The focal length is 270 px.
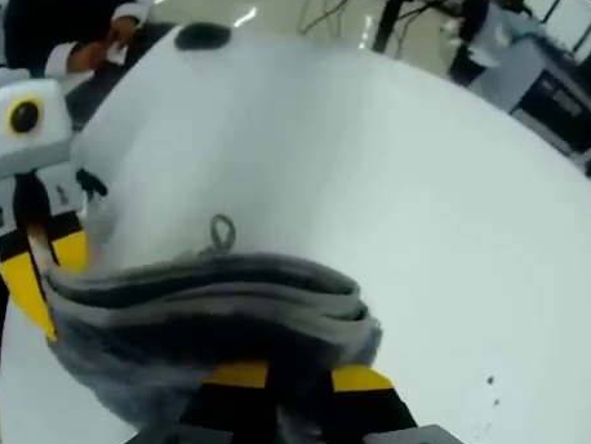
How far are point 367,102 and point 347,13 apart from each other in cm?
215.2

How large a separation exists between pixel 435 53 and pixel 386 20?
2006 mm

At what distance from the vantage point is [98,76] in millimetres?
549

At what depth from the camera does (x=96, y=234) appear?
236mm

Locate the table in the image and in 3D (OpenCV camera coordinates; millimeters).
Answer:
(378, 172), at (94, -56, 296)

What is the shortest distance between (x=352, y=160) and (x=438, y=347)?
22.0cm

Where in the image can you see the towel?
(210,301)

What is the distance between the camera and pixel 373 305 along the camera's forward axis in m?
0.238

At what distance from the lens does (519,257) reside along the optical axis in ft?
0.902

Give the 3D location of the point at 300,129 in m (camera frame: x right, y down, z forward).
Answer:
(0.006, -0.108, 0.309)

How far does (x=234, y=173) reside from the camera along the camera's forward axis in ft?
0.910

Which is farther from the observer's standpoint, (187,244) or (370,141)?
(370,141)

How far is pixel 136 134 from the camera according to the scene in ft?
0.949

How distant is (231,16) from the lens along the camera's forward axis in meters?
1.751

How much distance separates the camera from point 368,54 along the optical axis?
39.5 cm

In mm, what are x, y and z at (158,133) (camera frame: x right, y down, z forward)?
(-166, -110, 291)

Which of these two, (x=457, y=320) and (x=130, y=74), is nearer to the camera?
(x=457, y=320)

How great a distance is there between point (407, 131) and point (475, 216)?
0.141 metres

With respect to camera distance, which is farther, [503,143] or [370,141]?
[503,143]
